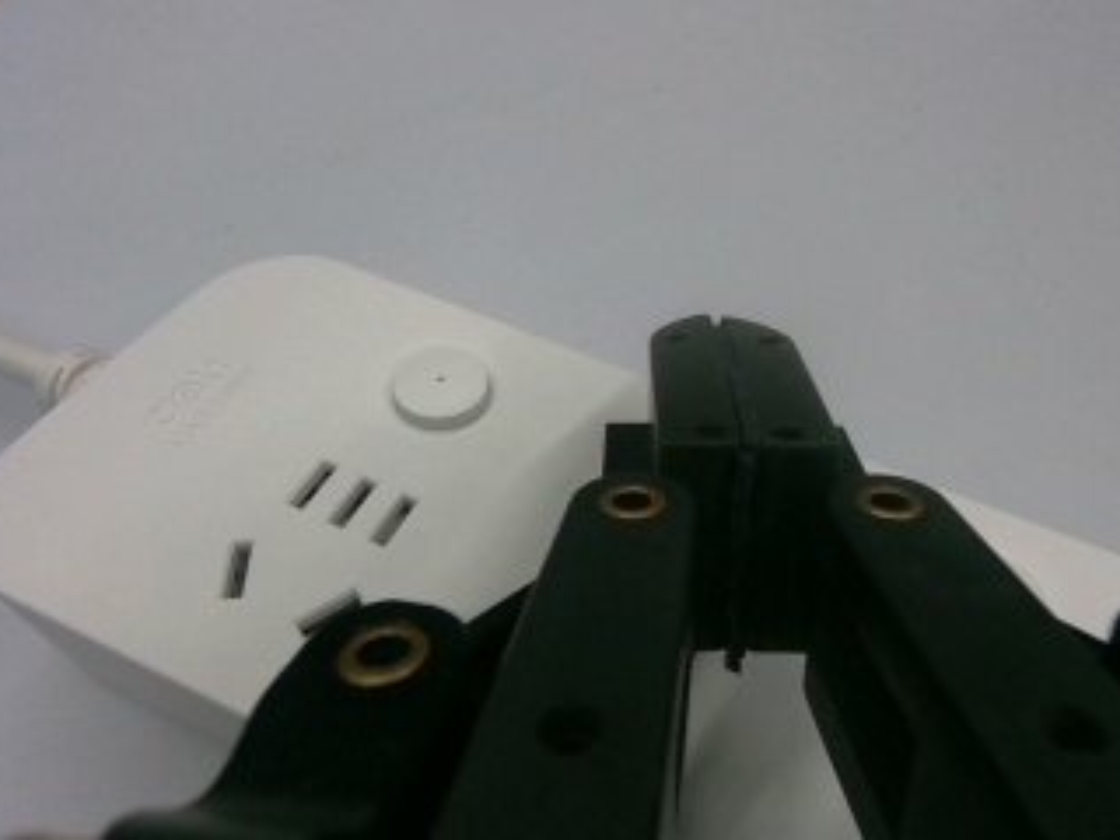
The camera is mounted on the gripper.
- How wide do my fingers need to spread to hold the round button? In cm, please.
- 1.4 cm
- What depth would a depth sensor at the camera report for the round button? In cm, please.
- 11.4 cm
